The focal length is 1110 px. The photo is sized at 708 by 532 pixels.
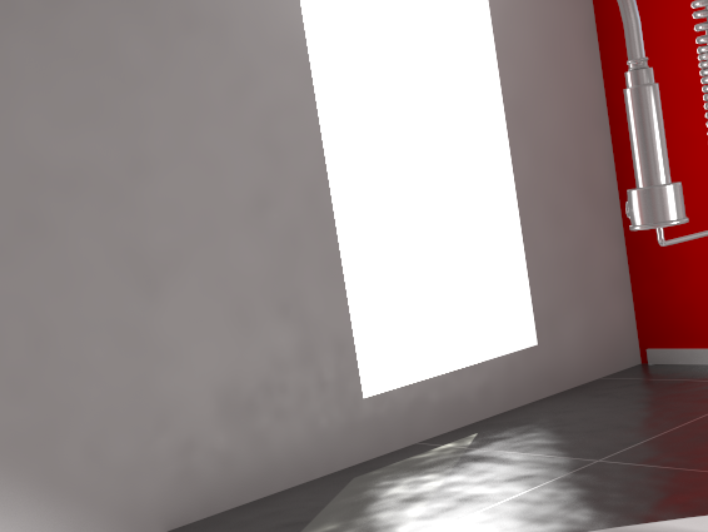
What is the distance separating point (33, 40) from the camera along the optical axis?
4361 mm

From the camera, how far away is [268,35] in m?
5.12

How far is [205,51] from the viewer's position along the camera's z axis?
489 centimetres

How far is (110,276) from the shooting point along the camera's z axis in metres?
4.52

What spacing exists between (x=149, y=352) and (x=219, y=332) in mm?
365

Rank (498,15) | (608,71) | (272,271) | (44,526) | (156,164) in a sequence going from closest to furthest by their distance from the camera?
(44,526), (156,164), (272,271), (498,15), (608,71)

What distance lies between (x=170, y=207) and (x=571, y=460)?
204 centimetres

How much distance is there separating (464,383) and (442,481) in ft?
3.64

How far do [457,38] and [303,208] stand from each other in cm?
170

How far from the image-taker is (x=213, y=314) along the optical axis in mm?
4835

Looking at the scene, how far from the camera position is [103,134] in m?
4.54

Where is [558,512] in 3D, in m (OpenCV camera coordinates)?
(0.75, 0.91, 4.10)

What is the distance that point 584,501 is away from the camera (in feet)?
13.8

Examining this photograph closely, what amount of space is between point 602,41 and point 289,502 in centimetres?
347

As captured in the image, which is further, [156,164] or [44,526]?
[156,164]

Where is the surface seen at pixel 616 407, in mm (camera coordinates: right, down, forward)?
(1328, 721, 5718)

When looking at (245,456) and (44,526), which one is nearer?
(44,526)

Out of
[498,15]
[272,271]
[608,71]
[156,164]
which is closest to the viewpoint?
[156,164]

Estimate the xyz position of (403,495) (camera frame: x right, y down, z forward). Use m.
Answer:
(0.21, 0.96, 4.65)

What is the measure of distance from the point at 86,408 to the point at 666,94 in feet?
12.4

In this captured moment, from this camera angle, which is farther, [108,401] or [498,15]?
[498,15]

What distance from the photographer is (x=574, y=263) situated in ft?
21.2

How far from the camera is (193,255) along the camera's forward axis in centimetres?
479
